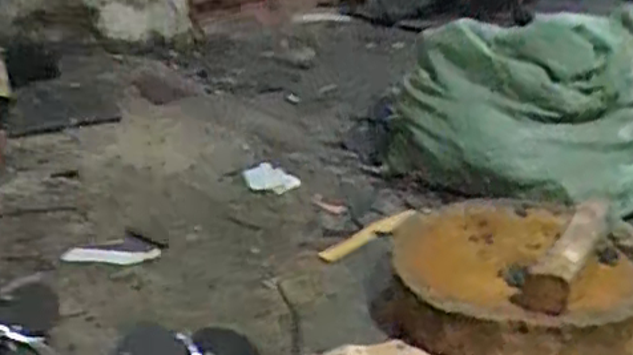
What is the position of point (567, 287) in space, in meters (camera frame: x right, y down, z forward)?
(0.307, 0.135, 0.940)

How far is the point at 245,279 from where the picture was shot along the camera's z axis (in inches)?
47.47

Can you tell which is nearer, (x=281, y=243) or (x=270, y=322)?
(x=270, y=322)

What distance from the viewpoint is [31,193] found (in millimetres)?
1606

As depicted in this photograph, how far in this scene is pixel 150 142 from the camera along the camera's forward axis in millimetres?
1885

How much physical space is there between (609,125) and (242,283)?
0.799 metres

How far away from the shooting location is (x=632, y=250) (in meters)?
1.053

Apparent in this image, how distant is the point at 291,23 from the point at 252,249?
1687 millimetres

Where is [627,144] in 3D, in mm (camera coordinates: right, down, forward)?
(615, -66, 1523)

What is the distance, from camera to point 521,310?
3.046 ft

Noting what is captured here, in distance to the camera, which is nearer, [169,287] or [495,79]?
[169,287]

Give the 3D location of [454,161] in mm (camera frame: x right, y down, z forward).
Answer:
(281, -33, 1572)

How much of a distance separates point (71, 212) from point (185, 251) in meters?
0.415

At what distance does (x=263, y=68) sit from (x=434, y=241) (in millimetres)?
1456

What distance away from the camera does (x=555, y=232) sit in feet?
3.715

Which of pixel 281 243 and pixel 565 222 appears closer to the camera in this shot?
pixel 565 222

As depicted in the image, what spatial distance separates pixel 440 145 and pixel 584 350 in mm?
748

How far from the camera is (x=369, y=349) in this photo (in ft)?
3.299

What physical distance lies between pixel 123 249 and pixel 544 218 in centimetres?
67.9

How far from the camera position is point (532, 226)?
116.3cm

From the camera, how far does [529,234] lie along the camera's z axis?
1144mm

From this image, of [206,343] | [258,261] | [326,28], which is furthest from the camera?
[326,28]

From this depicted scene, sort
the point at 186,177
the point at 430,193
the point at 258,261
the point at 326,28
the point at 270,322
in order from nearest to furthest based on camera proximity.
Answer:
the point at 270,322 < the point at 258,261 < the point at 430,193 < the point at 186,177 < the point at 326,28
